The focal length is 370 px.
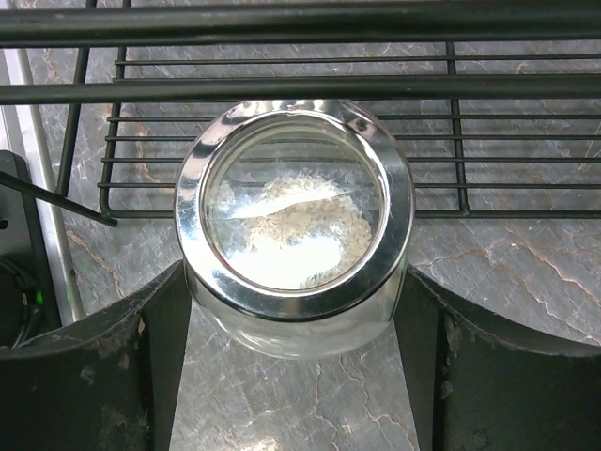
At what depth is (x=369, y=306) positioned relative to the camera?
12.1 cm

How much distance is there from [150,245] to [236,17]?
19.0 centimetres

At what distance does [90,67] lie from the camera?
0.25 meters

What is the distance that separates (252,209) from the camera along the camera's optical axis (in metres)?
0.12

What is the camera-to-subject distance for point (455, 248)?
8.58 inches

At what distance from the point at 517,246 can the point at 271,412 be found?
0.565ft

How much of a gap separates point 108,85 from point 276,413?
0.603 feet

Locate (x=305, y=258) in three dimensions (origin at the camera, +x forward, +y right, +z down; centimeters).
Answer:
(11.3, 0.2, 1.0)

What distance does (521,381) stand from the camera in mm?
60

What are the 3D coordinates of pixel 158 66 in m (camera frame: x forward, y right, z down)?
(0.247, -0.096, -0.108)

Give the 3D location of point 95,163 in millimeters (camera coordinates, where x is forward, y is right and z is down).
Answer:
(240, -134, -41)

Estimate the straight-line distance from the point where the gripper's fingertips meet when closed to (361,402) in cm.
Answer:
10.4

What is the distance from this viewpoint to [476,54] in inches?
9.45

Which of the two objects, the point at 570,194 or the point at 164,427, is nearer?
the point at 164,427

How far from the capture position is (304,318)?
0.10 m

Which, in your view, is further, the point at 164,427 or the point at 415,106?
the point at 415,106

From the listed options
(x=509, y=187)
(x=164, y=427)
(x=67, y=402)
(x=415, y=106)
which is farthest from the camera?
(x=415, y=106)

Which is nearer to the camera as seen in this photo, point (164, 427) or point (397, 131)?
point (164, 427)

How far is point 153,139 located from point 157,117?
1.7cm

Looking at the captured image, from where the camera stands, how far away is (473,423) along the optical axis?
0.08m

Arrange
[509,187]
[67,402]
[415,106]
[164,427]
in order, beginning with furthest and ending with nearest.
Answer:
1. [415,106]
2. [509,187]
3. [164,427]
4. [67,402]

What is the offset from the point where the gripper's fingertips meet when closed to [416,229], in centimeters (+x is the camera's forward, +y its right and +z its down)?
(7.2, 7.3, -1.6)

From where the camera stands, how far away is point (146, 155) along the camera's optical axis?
0.781 ft

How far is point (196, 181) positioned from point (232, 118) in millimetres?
25

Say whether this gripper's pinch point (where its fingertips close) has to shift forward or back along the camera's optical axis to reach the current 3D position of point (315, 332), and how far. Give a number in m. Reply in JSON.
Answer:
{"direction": "back", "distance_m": 0.026}

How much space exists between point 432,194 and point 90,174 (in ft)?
0.72

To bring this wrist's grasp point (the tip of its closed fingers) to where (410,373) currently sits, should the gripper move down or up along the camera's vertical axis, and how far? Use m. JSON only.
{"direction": "down", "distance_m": 0.029}
